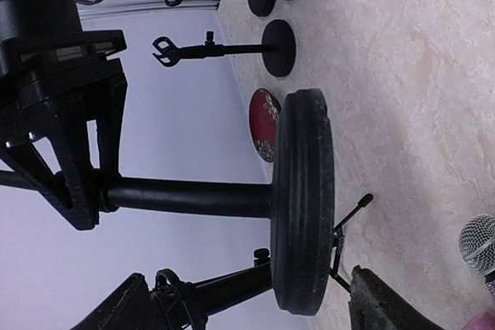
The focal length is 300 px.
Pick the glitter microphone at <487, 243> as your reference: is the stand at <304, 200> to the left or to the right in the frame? left
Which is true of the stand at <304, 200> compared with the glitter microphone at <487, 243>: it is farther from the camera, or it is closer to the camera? closer
